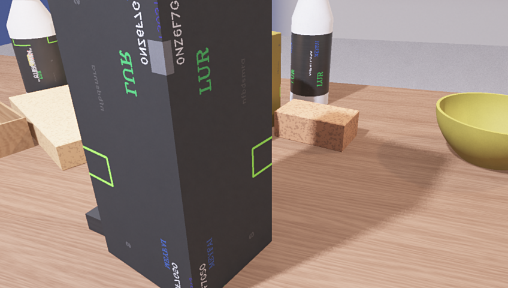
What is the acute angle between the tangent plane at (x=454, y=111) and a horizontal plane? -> Approx. 66°.
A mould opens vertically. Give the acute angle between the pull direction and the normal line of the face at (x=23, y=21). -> Approx. 63°.
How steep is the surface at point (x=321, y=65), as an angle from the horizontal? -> Approx. 90°.
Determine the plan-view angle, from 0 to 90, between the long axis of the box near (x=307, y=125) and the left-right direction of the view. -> Approx. 32°.
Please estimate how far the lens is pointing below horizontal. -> Approx. 26°.
